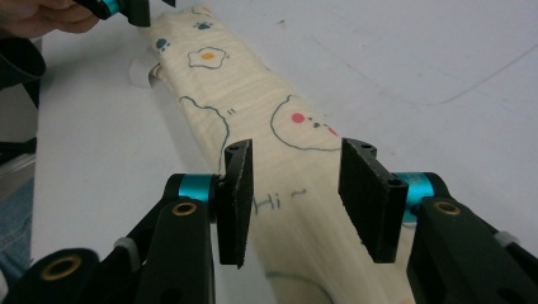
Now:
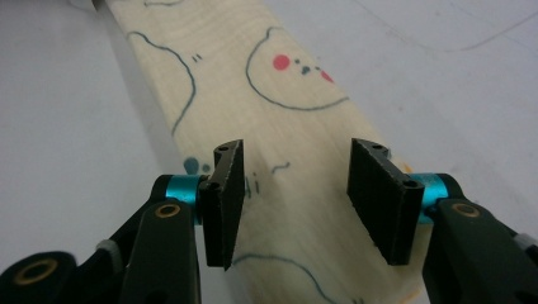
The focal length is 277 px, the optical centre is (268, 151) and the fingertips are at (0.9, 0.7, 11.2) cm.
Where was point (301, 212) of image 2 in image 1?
[313, 230]
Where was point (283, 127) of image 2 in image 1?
[299, 163]
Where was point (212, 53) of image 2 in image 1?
[244, 109]
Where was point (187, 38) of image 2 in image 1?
[224, 98]
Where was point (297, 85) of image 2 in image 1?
[310, 134]
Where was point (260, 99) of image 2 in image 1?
[281, 143]
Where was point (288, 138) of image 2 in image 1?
[303, 172]
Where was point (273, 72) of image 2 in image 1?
[291, 124]
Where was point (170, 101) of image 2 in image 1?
[212, 147]
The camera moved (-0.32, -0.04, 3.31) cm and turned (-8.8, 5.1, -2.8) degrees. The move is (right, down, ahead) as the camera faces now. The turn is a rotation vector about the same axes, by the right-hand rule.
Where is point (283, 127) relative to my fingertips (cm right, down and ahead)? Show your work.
Same point in image 1: (299, 163)
Lens distortion: small
Corrected for the turn = (299, 163) rotated by (8.8, -5.1, 2.8) degrees = (275, 121)
Disparity in x = 275 - 283 = -8 px, too small to triangulate
Depth ≈ 10.5 cm
Right of the camera = (x - centre x) * depth / focal length = (283 - 268) * 10.5 / 277 = 0.6 cm
Down from the camera = (y - centre y) * depth / focal length = (127 - 151) * 10.5 / 277 = -0.9 cm
From the fingertips = (right, down, depth) - fingertips = (0.6, -0.9, 10.5) - (0.9, 0.7, 11.2) = (-0.3, -1.6, -0.7) cm
Would closing now pinch that exact spot? maybe
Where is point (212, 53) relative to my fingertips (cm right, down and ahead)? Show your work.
Same point in image 1: (244, 109)
Lens distortion: small
Corrected for the turn = (244, 109) rotated by (8.8, -5.1, 2.8) degrees = (221, 61)
Disparity in x = 221 - 212 = 9 px, too small to triangulate
Depth ≈ 13.5 cm
Right of the camera = (x - centre x) * depth / focal length = (212 - 268) * 13.5 / 277 = -2.7 cm
Down from the camera = (y - centre y) * depth / focal length = (53 - 151) * 13.5 / 277 = -4.8 cm
From the fingertips = (right, down, depth) - fingertips = (-2.7, -4.8, 13.5) - (0.9, 0.7, 11.2) = (-3.6, -5.5, 2.3) cm
Would closing now pinch that exact spot? no
